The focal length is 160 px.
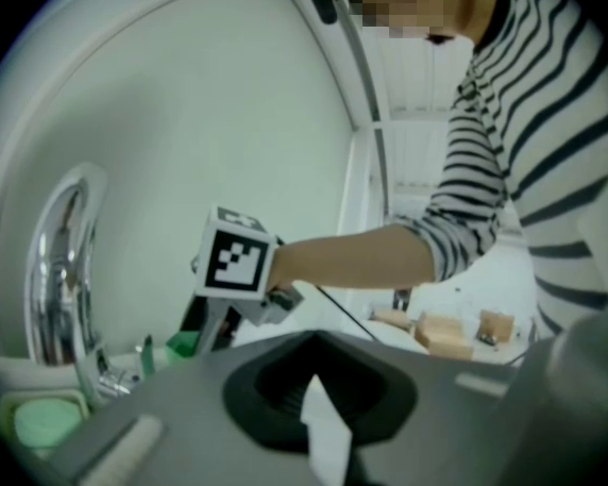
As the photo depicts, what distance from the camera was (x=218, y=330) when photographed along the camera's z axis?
0.469 feet

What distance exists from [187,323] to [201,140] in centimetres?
41.9

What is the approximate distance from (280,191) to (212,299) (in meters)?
0.555

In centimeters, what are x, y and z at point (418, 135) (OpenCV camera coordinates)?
(141.3, -137.8, 153.9)

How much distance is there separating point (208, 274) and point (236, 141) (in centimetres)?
47.3

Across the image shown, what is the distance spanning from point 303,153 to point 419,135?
1871 mm

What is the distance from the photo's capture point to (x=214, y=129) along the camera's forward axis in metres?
0.360

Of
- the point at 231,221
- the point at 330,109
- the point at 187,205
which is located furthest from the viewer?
the point at 330,109

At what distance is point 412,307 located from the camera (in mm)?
3429

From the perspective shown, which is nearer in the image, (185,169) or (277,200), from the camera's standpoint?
(185,169)

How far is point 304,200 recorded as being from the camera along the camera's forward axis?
0.813 metres

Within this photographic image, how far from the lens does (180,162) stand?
0.307 metres

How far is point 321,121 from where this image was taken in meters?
0.877

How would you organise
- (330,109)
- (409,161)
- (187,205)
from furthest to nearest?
(409,161) → (330,109) → (187,205)

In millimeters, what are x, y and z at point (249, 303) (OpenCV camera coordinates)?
(-56, 61, 151)

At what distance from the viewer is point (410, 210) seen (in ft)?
10.768

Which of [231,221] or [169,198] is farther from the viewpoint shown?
[169,198]

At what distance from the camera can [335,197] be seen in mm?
1195

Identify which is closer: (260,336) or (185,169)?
(185,169)

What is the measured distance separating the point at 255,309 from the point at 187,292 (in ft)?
1.048

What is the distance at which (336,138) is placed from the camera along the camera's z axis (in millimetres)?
1117

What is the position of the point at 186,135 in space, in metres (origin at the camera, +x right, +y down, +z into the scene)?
(-0.286, -0.263, 0.303)

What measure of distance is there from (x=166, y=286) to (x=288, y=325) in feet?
1.224
